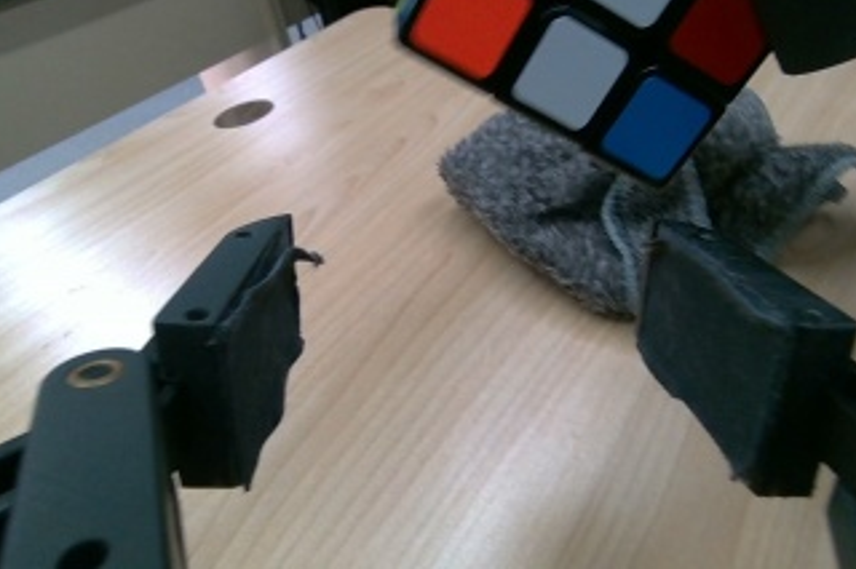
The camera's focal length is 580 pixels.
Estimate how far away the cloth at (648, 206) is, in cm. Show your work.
Real size ≈ 14.9 cm
Opposite edges: (478, 220), (846, 191)
Apparent size = √((846 - 478)² + (220 - 191)²) = 369 px
Distance = focal length × real size / apparent size = 580 × 14.9 / 369 = 23.4 cm
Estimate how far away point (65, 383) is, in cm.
6.6
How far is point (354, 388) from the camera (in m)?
0.216
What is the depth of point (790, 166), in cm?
21.7
